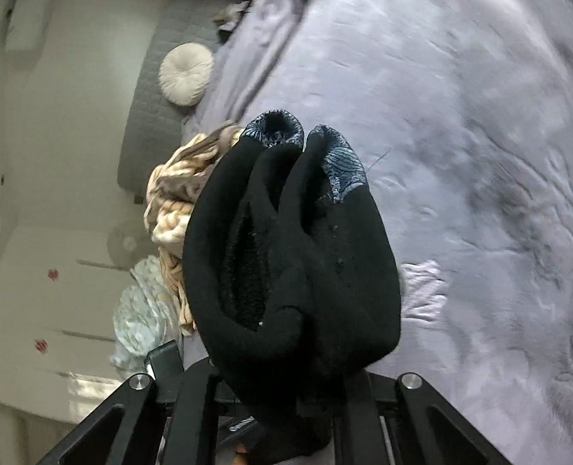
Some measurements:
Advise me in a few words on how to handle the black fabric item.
Grip gently and avoid snagging it.
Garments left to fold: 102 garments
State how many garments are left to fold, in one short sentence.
There are 102 garments left to fold.
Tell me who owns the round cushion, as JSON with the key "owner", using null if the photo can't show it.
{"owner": null}
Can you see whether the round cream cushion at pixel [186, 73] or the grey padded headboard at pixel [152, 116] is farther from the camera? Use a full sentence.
When the round cream cushion at pixel [186, 73] and the grey padded headboard at pixel [152, 116] are compared by camera distance, the farther is the grey padded headboard.
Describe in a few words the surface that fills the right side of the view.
Rumpled grey fabric
